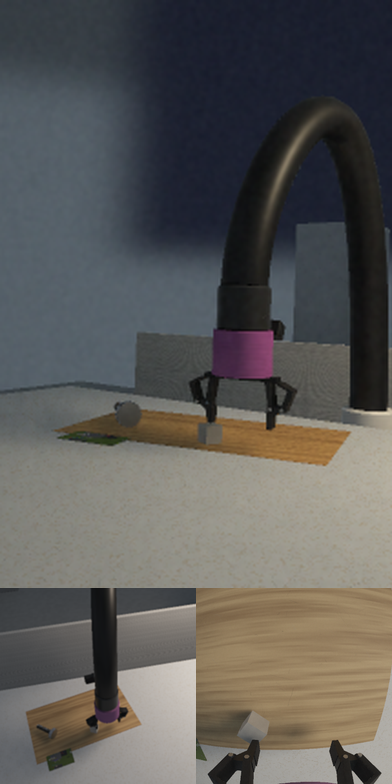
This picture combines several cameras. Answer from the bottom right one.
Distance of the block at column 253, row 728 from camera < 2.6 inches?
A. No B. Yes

A

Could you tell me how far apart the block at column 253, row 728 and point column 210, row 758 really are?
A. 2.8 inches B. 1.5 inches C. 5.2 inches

C

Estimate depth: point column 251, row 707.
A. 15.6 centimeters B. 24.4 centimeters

A

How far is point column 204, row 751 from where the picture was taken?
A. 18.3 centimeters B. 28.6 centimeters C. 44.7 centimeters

A

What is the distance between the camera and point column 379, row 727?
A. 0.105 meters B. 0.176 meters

B

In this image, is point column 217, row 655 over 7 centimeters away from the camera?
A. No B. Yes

B

